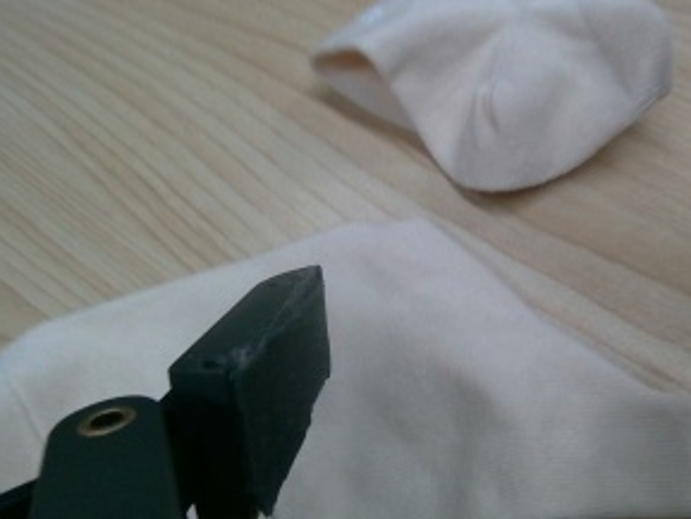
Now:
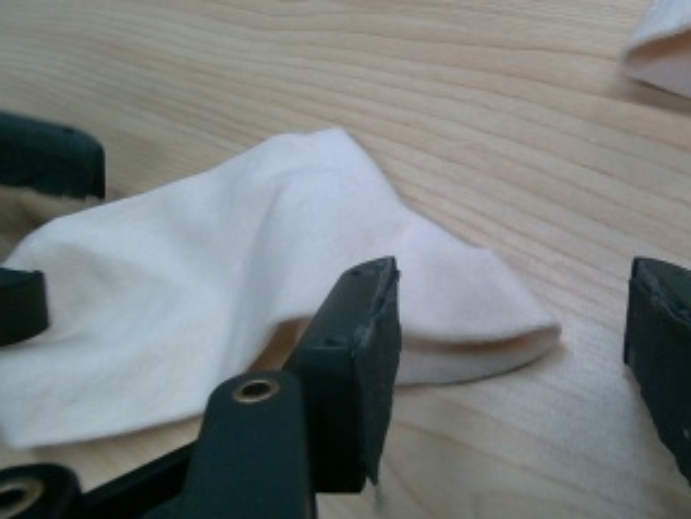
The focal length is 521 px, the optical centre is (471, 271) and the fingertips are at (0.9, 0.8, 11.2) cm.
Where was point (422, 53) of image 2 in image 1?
[180, 22]
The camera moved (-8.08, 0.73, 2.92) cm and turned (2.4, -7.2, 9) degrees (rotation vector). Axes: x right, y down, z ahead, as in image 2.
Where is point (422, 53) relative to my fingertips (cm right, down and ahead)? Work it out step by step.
Match in image 1: (180, 22)
Lens distortion: small
With the camera's turn undone = (180, 22) rotated by (-2.4, 7.2, -9) degrees = (234, 102)
Parallax in x = 234 - 422 = -188 px
Pixels from centre = 234 - 471 = -237 px
Depth = (focal length * move right - pixels from centre * move ahead) / parallax = (521 * (-8.08) - (-237) * 2.92) / (-188) = (-4209.68 - (-692.04)) / (-188) = -3517.64 / (-188) = 18.7 cm
Right of the camera = (x - centre x) * depth / focal length = (422 - 471) * 18.7 / 521 = -1.8 cm
Down from the camera = (y - centre y) * depth / focal length = (53 - 271) * 18.7 / 521 = -7.8 cm
Offset = (right, down, depth) - fingertips = (-1.8, -7.8, 18.7) - (0.9, 0.8, 11.2) = (-2.7, -8.6, 7.5) cm
Between the fingers? no
